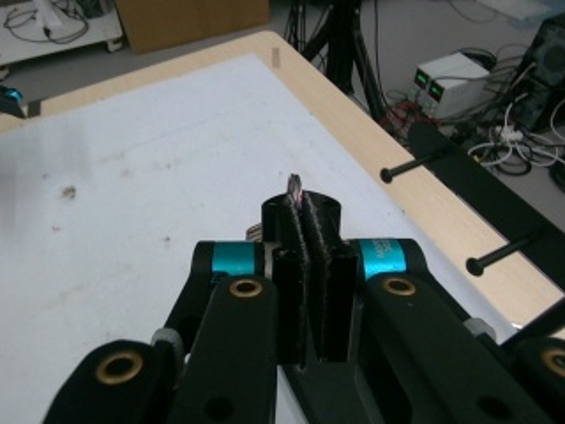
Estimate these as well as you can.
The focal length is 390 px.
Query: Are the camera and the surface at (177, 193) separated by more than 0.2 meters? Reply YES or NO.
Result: YES.
